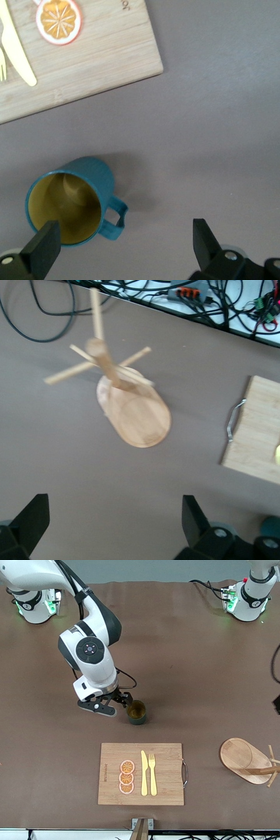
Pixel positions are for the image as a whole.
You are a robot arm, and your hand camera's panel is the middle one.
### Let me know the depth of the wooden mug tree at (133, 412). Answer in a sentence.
The wooden mug tree at (133, 412) lies at roughly 22.4 inches from the camera.

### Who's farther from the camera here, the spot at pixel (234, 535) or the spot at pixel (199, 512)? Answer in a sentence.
Between the spot at pixel (234, 535) and the spot at pixel (199, 512), the object deeper in the scene is the spot at pixel (199, 512).

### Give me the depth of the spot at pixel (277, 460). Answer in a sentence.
The z-distance from the camera to the spot at pixel (277, 460) is 22.5 inches.

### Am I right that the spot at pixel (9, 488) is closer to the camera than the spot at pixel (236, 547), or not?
nope

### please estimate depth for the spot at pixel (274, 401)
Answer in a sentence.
The camera sees the spot at pixel (274, 401) at a depth of 22.5 inches.

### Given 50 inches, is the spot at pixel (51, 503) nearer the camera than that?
yep

